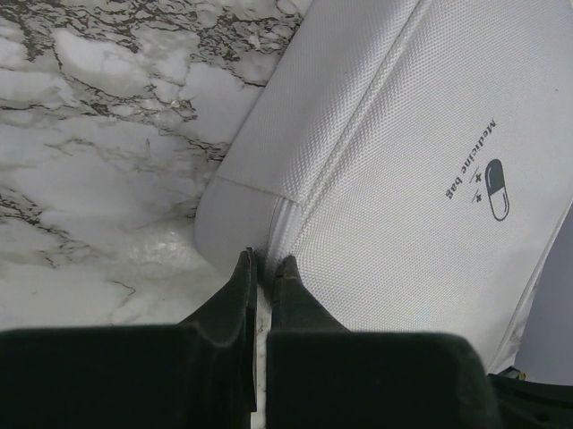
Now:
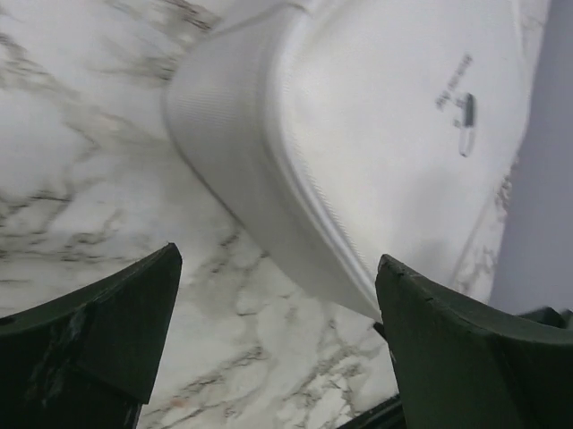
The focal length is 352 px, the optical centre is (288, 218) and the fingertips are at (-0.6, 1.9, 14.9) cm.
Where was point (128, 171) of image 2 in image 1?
[161, 302]
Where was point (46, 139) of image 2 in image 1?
[91, 297]
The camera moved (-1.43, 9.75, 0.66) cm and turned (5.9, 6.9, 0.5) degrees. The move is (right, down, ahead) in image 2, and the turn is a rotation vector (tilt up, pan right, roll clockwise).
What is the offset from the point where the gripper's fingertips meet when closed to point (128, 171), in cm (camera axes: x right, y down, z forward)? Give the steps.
Same point in image 1: (161, 302)
Lens distortion: small
Without the rotation = (161, 302) rotated by (-5.9, -6.9, -0.5) degrees = (107, 349)
Shift in y = 349 - 171 = 178 px
Pixels from centre = 349 - 218 = 131 px
Depth = (focal length * move down - pixels from centre * move ahead) / shift = (352 * 9.75 - 131 * 0.66) / 178 = (3432 - 86.46) / 178 = 3345.54 / 178 = 18.8 cm
Right of the camera = (x - centre x) * depth / focal length = (128 - 288) * 18.8 / 352 = -8.5 cm
Down from the camera = (y - centre y) * depth / focal length = (171 - 218) * 18.8 / 352 = -2.5 cm
Offset = (right, down, depth) - fingertips = (-8.5, -2.5, 18.8) - (-0.6, 1.9, 14.9) = (-7.9, -4.4, 3.9) cm
Between the fingers? no
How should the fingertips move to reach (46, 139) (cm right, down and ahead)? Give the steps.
Same point in image 1: (91, 297)
Lens distortion: small
Without the rotation = (91, 297) rotated by (-5.9, -6.9, -0.5) degrees = (24, 347)
Shift in y = 347 - 139 = 208 px
Pixels from centre = 347 - 218 = 129 px
Depth = (focal length * move down - pixels from centre * move ahead) / shift = (352 * 9.75 - 129 * 0.66) / 208 = (3432 - 85.14) / 208 = 3346.86 / 208 = 16.1 cm
Right of the camera: about -11.3 cm
Down from the camera: about -3.7 cm
Offset = (right, down, depth) - fingertips = (-11.3, -3.7, 16.1) - (-0.6, 1.9, 14.9) = (-10.7, -5.6, 1.2) cm
Between the fingers? no
